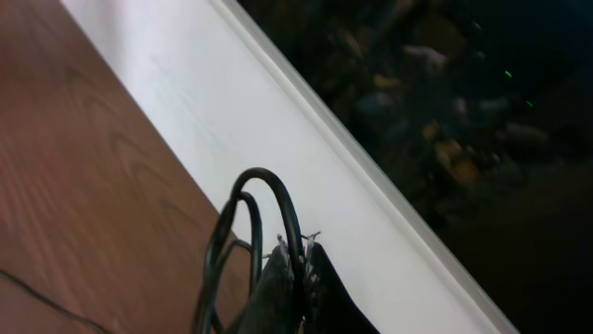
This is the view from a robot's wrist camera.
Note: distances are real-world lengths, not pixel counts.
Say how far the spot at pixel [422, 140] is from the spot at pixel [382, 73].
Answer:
They're about 0.60 m apart.
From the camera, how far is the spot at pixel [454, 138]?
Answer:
That's 2.18 m.
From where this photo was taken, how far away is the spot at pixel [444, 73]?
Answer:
2.12 m from the camera.
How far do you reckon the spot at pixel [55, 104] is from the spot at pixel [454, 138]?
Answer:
Roughly 2.27 m in a straight line.
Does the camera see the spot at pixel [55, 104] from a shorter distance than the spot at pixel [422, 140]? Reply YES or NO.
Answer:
YES
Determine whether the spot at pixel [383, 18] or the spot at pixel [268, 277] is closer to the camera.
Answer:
It's the spot at pixel [268, 277].
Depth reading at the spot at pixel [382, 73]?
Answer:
Roughly 2.33 m from the viewpoint.
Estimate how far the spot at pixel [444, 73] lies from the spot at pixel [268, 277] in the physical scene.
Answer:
Looks like 2.40 m.
